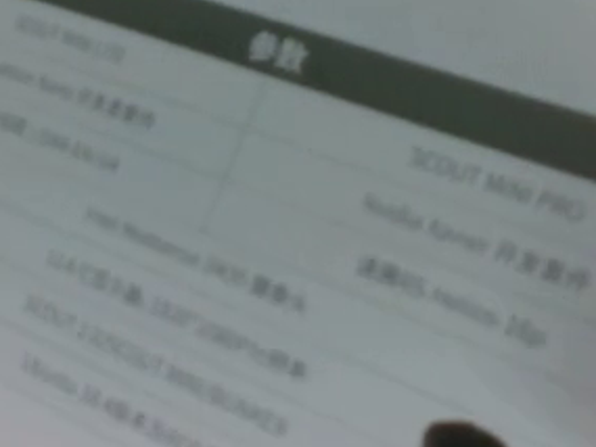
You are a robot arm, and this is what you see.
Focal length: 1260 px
Seen from the camera, of the spot at <500, 126> and the spot at <7, 78> the further one is the spot at <7, 78>.
The distance between the lens and the spot at <63, 299> is 214 mm.
The camera's distance to the spot at <245, 239> comes out to 203 mm.
In camera coordinates, the spot at <337, 295> has a depth of 195 mm.
Straight-line distance, the spot at <245, 239> to the spot at <337, 295>: 18 mm.
The camera is separated from the spot at <536, 103> by 190 mm.
